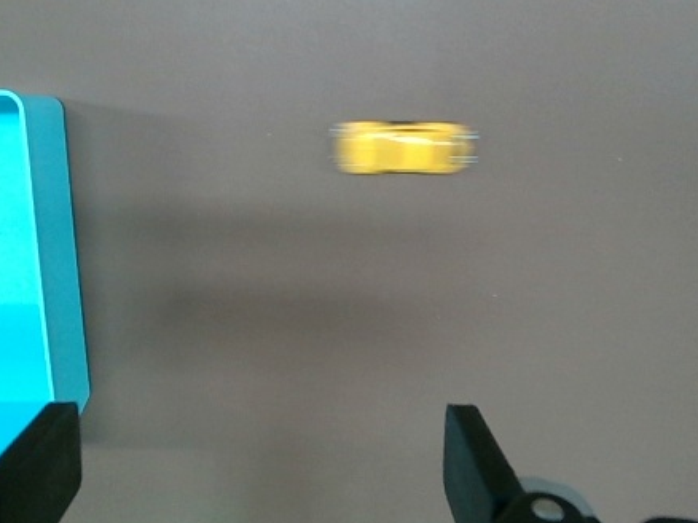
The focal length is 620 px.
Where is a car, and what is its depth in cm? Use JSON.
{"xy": [407, 150], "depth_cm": 56.1}
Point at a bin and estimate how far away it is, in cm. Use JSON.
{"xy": [53, 257], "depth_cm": 51.5}
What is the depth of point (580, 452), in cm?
63.0
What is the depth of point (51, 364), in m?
0.497
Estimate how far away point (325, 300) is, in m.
0.598
